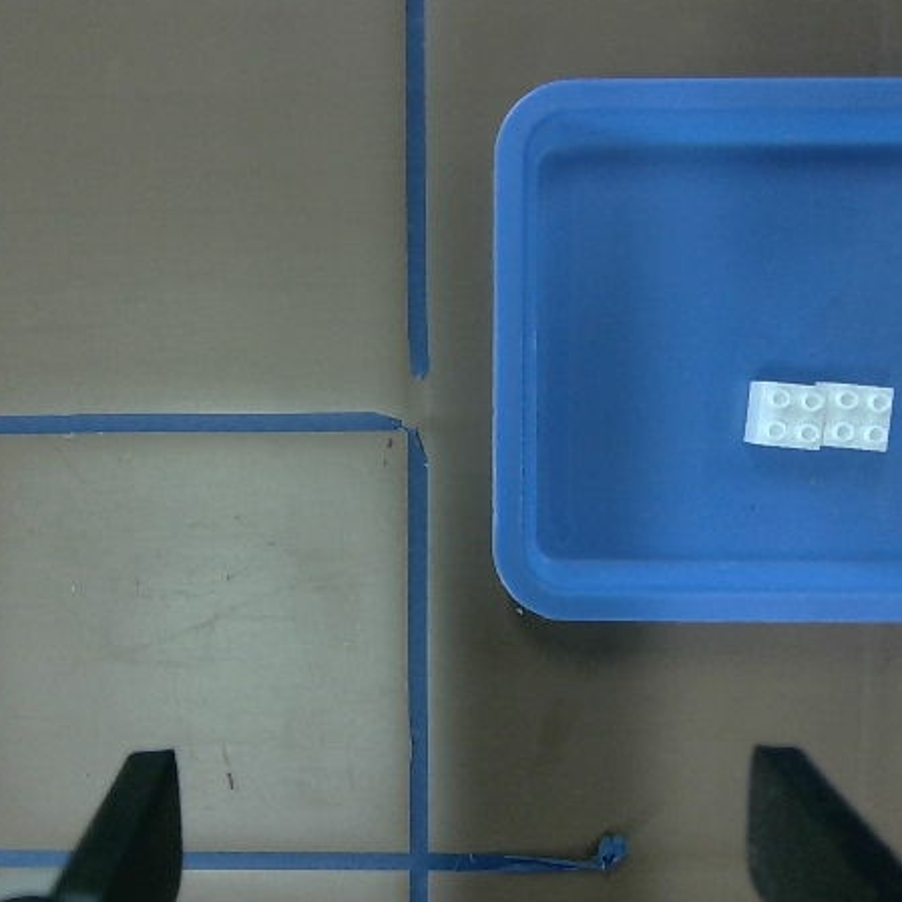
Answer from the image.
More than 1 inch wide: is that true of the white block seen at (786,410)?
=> Yes
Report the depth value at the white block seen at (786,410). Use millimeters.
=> 466 millimeters
